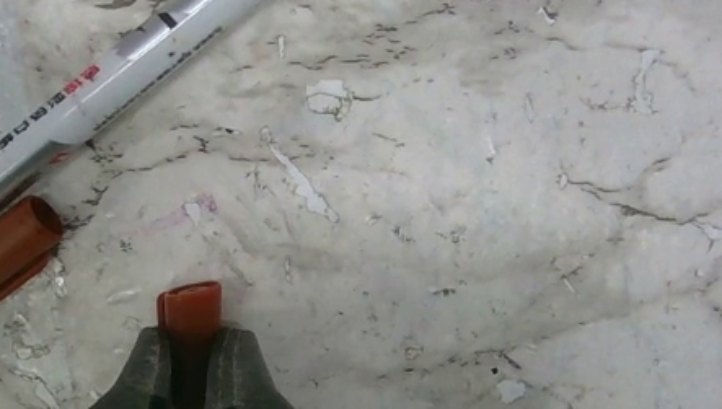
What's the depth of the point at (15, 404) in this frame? Around 147 mm.
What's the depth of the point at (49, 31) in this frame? Around 131 mm.
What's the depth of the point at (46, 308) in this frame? Around 143 mm.
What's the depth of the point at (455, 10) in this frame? Around 138 mm.
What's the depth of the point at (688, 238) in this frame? Around 152 mm.
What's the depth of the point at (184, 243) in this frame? Around 143 mm.
